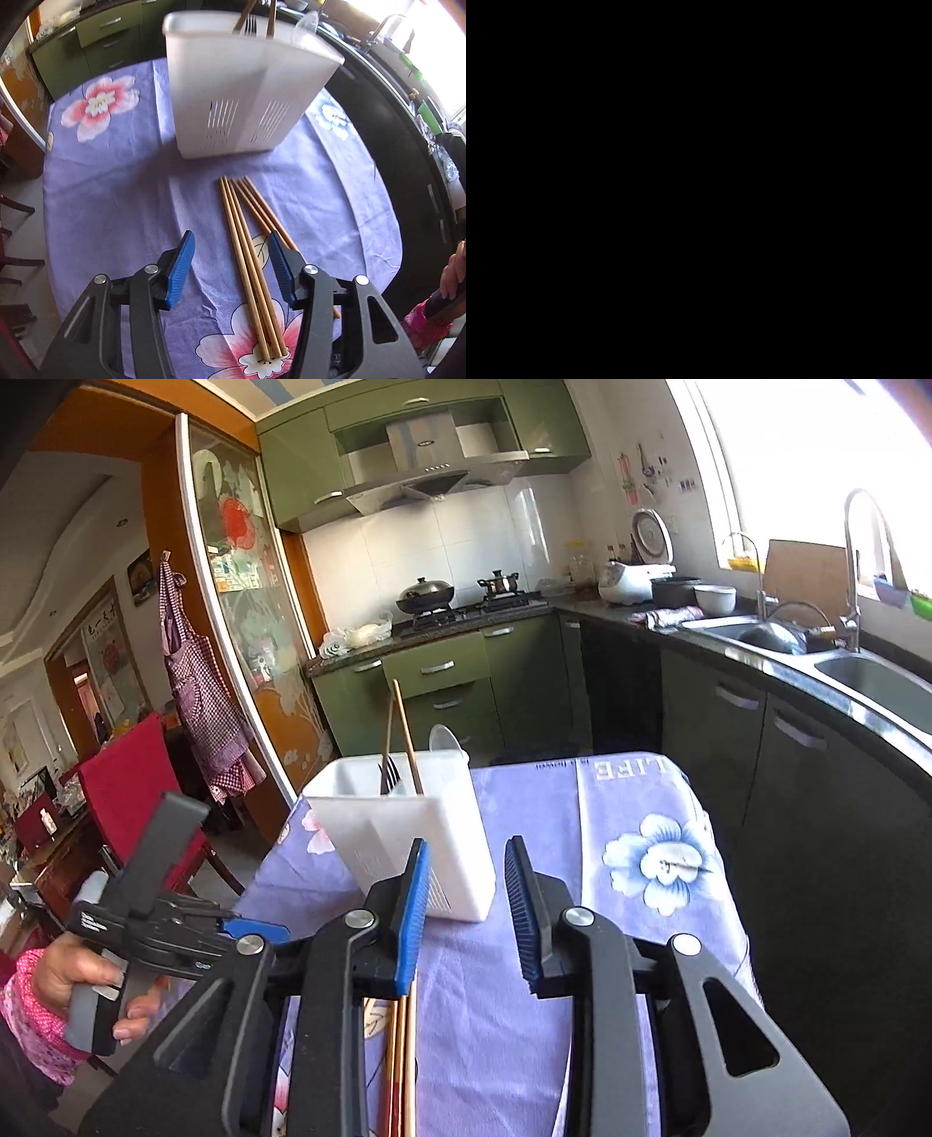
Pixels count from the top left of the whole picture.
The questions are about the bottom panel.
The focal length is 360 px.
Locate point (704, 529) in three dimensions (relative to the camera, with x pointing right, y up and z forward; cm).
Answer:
(95.7, 91.7, 98.2)

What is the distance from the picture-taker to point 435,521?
1838mm

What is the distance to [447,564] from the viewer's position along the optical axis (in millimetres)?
1966

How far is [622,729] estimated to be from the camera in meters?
1.26

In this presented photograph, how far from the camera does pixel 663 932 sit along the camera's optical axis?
0.25 meters

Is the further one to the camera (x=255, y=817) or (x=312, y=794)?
(x=255, y=817)

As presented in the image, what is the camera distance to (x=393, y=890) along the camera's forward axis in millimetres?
91

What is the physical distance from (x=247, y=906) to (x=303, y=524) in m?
2.04

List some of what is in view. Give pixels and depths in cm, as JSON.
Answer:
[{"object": "fork", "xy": [388, 776], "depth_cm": 31.0}]

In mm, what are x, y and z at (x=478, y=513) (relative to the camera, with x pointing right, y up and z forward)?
(78, 1489, 1834)

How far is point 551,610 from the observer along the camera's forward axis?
160.2 cm

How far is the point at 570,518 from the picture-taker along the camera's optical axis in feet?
6.14

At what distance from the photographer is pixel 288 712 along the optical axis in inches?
56.17

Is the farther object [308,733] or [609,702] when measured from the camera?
[308,733]

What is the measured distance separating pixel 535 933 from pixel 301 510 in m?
2.08

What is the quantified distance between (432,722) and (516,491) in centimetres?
155.8

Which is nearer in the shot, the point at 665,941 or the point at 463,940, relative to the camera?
the point at 665,941

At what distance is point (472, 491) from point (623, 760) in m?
2.07
